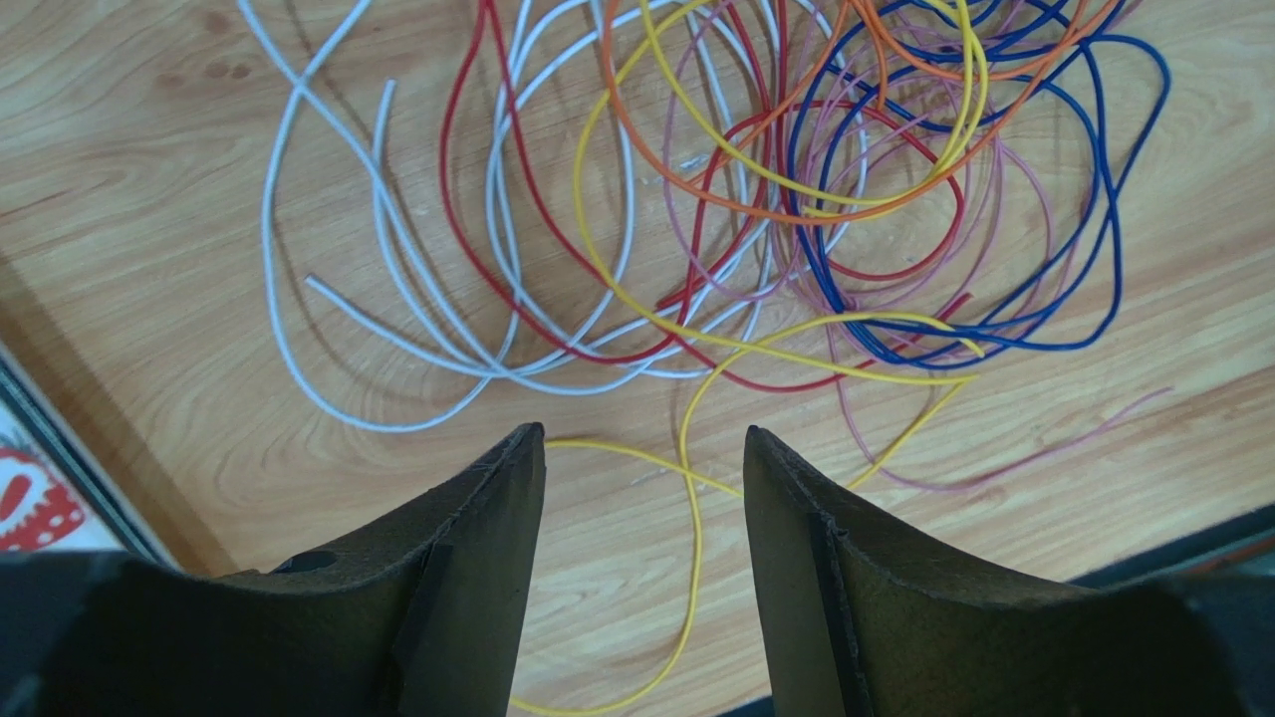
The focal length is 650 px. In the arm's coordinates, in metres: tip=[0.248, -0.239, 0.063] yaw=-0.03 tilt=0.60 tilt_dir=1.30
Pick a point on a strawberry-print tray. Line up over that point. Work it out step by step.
Strawberry-print tray: at (68, 511)
Going straight down, the gripper lands at: (618, 375)
Gap right in the image ≈ -0.162 m
Gap up in the image ≈ -0.035 m
Image right, in the arm's axes = (cos(yaw), sin(yaw)) = (cos(-0.03), sin(-0.03)) = (1.000, -0.030)
Image up, in the arm's axes = (-sin(yaw), cos(yaw)) = (0.030, 1.000)
Move = gap right * image right + gap up * image up = -0.162 * (1.000, -0.030) + (-0.035) * (0.030, 1.000) = (-0.163, -0.030) m
New position = tip + move = (0.248, -0.239) + (-0.163, -0.030) = (0.085, -0.269) m
Length of the move = sqrt((-0.163)^2 + (-0.030)^2) = 0.166 m
Lined up before moving (within 0.02 m)? 0.166 >= 0.02, so no
